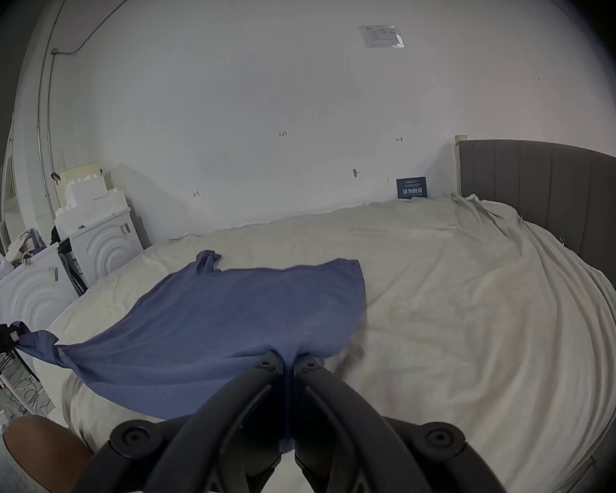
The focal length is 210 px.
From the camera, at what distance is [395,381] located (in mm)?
228

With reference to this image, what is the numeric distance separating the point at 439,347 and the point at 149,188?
1775mm

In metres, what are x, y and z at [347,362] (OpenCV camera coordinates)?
(0.059, 0.164, 0.272)

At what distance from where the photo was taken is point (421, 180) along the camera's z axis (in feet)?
3.45

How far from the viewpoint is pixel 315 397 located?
0.214 ft

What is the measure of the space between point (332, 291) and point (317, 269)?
10.0 centimetres

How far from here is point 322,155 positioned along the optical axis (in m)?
1.07

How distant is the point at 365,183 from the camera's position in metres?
1.10

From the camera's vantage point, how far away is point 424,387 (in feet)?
0.68

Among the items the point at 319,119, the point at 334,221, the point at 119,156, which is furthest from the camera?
the point at 119,156

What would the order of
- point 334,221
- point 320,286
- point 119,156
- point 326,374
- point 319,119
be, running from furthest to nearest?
point 119,156 → point 319,119 → point 334,221 → point 320,286 → point 326,374

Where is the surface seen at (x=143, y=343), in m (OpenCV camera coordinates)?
(-0.355, 0.206, 0.334)

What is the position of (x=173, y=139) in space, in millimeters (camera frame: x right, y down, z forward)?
(-858, -716, 1095)

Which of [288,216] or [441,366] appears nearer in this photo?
[441,366]

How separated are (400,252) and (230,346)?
44.8cm

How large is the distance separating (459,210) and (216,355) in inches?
35.30

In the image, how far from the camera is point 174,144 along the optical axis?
1108 millimetres

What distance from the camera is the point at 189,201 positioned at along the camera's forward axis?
1.25m

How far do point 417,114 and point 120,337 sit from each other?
4.956ft

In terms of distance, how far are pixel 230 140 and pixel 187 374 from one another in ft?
3.90

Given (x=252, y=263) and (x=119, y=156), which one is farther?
(x=119, y=156)

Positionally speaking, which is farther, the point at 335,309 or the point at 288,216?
the point at 288,216

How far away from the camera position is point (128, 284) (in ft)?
2.18
